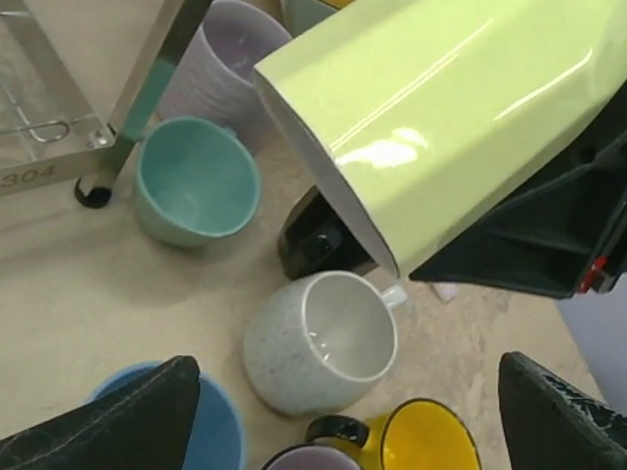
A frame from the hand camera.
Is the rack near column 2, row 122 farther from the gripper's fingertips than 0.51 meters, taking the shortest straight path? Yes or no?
No

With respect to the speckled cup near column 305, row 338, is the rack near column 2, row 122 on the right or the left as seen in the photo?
Left

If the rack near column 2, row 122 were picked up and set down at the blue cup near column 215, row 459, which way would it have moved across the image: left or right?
Right

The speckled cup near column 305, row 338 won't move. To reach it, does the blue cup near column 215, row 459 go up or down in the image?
Up

